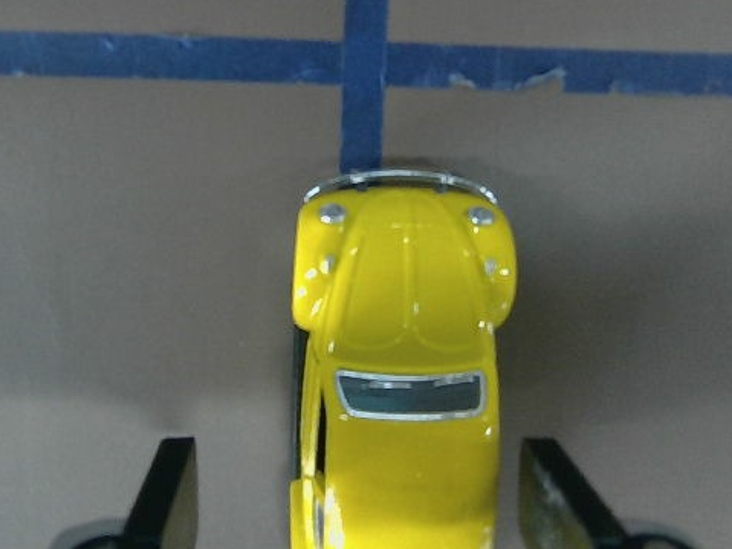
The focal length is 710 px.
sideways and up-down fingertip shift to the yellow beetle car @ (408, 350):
Right 0.010 meters; up 0.032 meters
